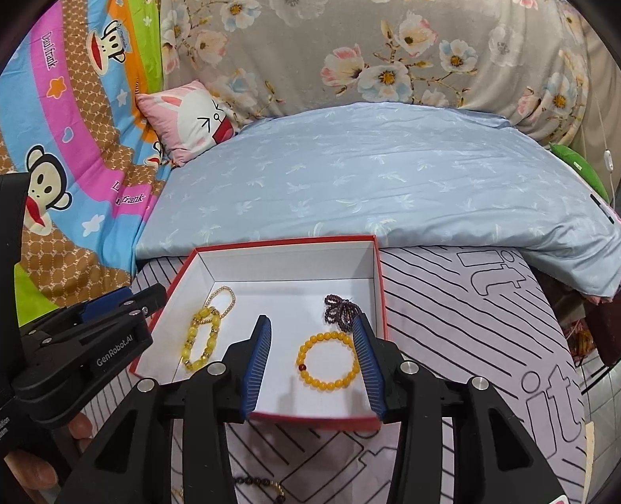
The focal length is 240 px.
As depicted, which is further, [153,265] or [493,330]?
[153,265]

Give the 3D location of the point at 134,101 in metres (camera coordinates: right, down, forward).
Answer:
(-0.618, -0.541, 0.574)

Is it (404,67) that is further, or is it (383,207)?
(404,67)

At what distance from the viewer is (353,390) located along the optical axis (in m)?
0.194

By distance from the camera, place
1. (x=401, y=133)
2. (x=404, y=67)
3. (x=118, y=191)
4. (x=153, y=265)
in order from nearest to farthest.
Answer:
(x=153, y=265) → (x=118, y=191) → (x=401, y=133) → (x=404, y=67)

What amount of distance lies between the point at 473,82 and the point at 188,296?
1165 mm

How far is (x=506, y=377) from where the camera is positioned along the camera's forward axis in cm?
15.6

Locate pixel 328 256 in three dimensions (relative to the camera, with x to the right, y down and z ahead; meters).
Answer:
(0.020, 0.005, 0.277)

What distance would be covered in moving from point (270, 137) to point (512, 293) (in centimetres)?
78.7

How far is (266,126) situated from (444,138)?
25.64 inches

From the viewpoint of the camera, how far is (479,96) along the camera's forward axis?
2.191ft

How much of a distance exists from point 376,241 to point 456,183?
0.855ft

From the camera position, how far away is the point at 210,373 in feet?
0.231

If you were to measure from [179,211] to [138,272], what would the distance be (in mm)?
154

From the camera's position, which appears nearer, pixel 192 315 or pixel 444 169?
pixel 192 315

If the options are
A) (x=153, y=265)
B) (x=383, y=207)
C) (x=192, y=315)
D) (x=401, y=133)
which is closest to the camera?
(x=192, y=315)

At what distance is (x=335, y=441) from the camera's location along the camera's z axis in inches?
6.28

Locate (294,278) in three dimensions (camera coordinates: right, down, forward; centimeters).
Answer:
(-2.0, 3.3, 30.6)

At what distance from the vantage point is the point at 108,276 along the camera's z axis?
374mm

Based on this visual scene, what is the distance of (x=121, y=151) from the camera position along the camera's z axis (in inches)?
20.77

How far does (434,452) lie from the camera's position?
0.122ft

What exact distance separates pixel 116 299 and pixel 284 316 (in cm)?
17.9

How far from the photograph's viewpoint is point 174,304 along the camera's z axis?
0.815 ft
